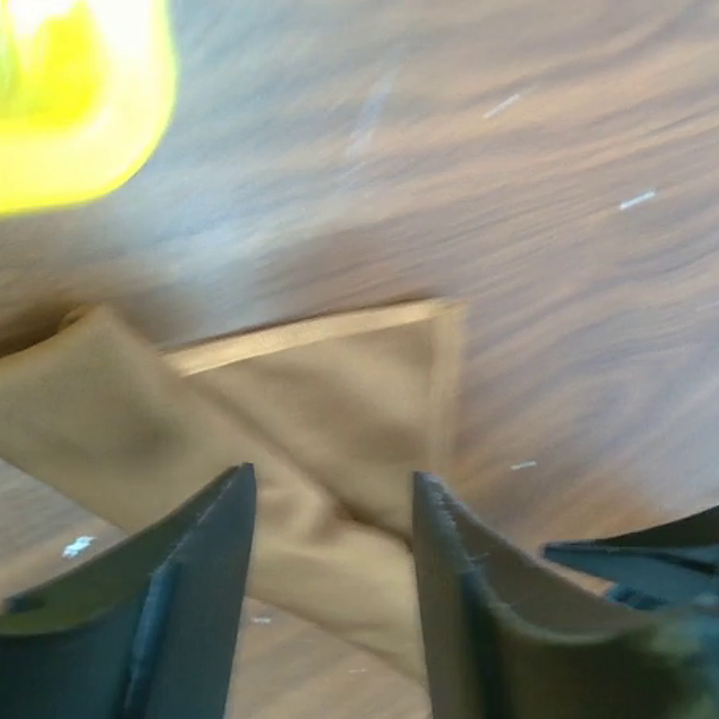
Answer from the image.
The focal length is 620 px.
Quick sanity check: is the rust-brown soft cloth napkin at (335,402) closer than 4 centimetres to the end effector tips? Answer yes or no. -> no
